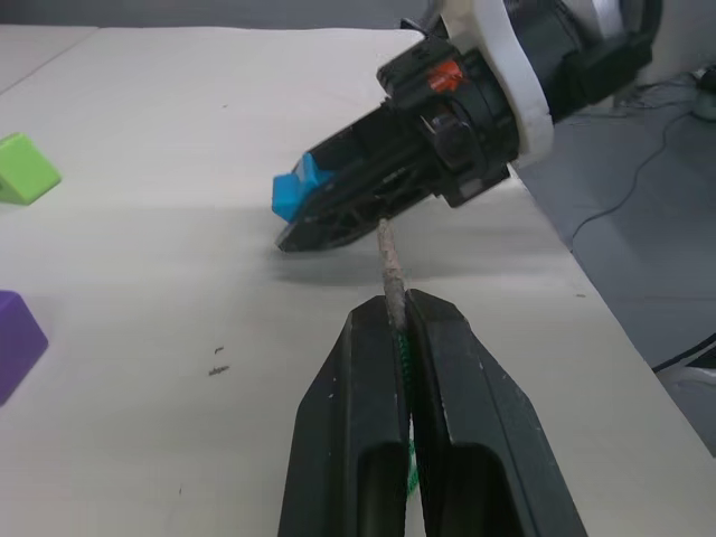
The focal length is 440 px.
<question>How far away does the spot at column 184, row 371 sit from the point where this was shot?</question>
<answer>Roughly 16.4 centimeters</answer>
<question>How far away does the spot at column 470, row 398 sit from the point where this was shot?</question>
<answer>Roughly 6.4 centimeters</answer>
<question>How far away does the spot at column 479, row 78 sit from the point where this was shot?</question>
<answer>Roughly 15.2 centimeters</answer>
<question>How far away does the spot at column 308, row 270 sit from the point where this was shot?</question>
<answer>Roughly 20.7 centimeters</answer>
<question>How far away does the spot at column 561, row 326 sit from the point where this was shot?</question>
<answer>Roughly 18.6 centimeters</answer>
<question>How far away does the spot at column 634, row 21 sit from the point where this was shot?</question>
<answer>Roughly 15.1 centimeters</answer>
